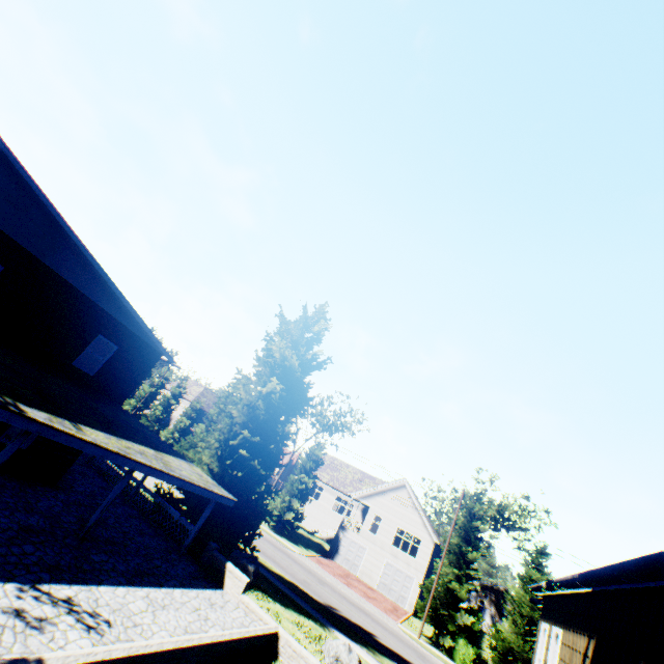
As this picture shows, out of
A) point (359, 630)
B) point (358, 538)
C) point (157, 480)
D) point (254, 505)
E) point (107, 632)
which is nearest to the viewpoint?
point (107, 632)

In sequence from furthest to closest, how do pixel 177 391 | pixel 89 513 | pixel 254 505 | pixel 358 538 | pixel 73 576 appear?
pixel 177 391
pixel 358 538
pixel 254 505
pixel 89 513
pixel 73 576

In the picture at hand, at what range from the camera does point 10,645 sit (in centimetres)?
620

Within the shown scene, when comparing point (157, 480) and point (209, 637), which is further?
point (157, 480)

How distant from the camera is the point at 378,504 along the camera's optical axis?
38.9 m

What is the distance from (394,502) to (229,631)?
104 feet

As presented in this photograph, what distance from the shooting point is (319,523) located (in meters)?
44.5

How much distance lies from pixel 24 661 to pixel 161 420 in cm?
5179

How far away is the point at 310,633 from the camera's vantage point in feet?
49.1

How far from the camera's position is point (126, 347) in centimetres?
1560

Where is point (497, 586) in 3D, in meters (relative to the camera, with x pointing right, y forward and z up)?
(26.14, 52.44, -40.23)

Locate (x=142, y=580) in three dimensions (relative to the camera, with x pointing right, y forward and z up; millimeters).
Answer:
(-6314, 11070, -8285)

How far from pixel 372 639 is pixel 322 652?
25.7ft

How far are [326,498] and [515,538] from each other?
25.8 meters

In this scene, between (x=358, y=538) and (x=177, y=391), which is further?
(x=177, y=391)

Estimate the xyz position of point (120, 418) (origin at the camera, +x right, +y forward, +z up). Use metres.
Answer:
(-9.06, 14.24, -3.72)

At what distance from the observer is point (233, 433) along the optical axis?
59.2ft

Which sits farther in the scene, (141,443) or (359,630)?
(359,630)

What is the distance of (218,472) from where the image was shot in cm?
1808

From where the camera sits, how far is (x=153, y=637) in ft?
28.4

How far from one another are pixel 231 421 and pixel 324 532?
3127 cm

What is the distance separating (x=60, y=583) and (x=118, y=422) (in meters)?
5.96

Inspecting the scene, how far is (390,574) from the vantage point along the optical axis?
114ft
